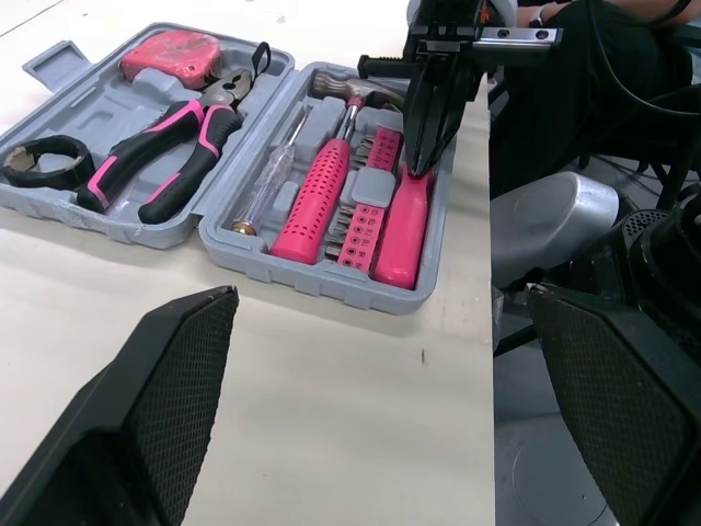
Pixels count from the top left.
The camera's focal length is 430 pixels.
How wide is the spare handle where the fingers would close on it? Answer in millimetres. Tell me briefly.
The true width of the spare handle is 21 millimetres.
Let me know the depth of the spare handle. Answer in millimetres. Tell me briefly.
The distance between the lens and the spare handle is 227 millimetres.
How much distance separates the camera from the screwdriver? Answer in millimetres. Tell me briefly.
Along the camera's viewing axis, the screwdriver is 249 millimetres out.
